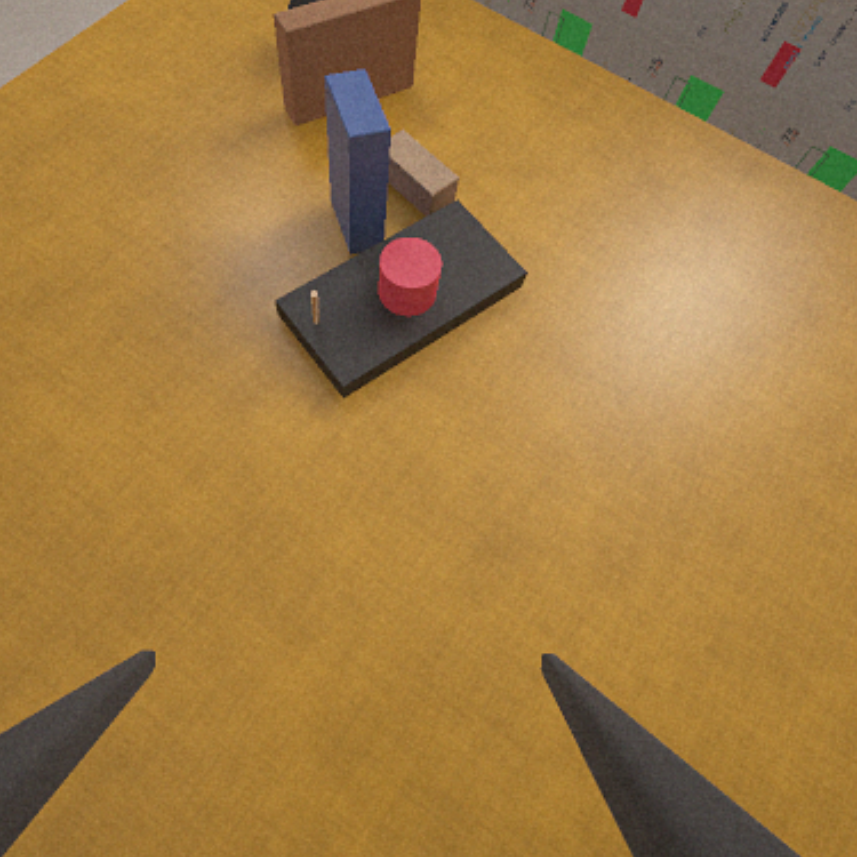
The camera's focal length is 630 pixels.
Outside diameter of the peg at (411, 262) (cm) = 4.2
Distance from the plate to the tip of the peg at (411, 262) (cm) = 3.3
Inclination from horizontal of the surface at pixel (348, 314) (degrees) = 0
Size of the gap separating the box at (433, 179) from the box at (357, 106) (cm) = 2.4
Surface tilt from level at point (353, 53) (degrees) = 90
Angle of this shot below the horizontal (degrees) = 66
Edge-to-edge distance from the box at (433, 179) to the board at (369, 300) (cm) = 0.8
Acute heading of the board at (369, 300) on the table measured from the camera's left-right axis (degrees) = 38
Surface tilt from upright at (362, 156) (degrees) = 0
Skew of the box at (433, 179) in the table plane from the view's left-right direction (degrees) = 46
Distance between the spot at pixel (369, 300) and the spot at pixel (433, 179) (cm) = 11.9
